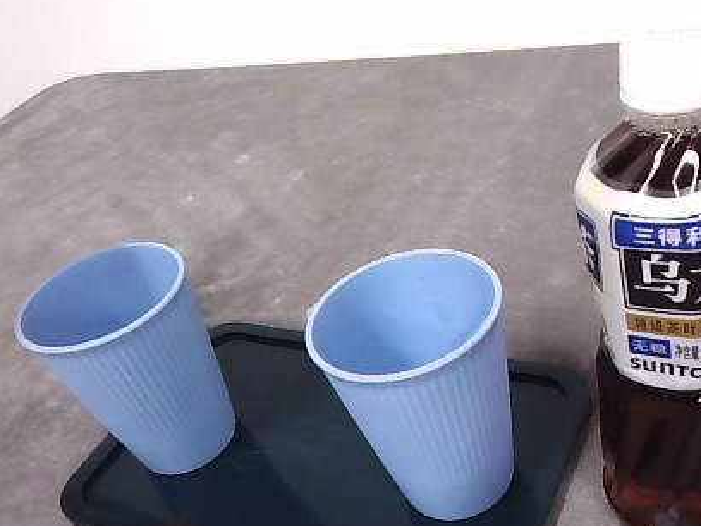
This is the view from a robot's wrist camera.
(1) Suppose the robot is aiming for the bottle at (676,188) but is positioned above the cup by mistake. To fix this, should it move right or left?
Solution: right
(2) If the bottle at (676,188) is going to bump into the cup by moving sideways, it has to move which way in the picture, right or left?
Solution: left
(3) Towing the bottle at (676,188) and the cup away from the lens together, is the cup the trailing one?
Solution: no
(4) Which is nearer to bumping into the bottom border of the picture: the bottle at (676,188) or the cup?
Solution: the cup
